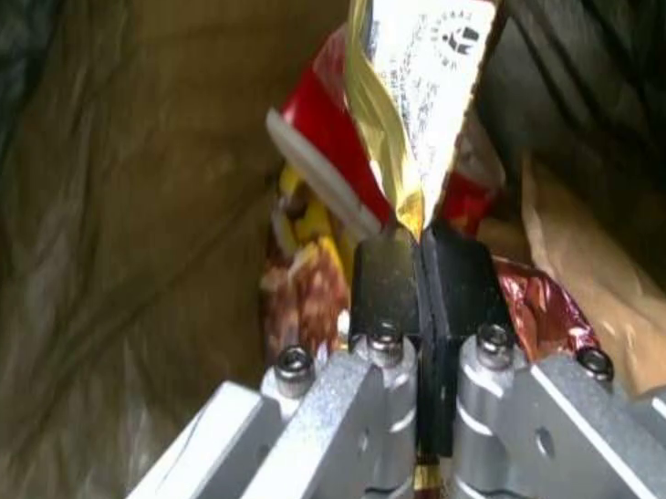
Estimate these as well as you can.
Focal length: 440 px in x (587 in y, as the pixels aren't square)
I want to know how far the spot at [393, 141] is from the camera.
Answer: 13.4 cm
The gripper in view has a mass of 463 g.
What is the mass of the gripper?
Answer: 463 g
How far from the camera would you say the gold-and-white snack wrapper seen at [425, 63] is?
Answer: 12.6 cm
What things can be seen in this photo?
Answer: A metal gripper with black fingertips, a gold-and-white wrapper, a red-and-white packet, a yellow and brown packet, a shiny red wrapper, and tan and dark crinkled sheeting.
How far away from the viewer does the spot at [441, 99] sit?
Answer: 12.5 cm
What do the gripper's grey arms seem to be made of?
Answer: Metal
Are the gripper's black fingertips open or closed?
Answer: They are closed together, pinching a wrapper.
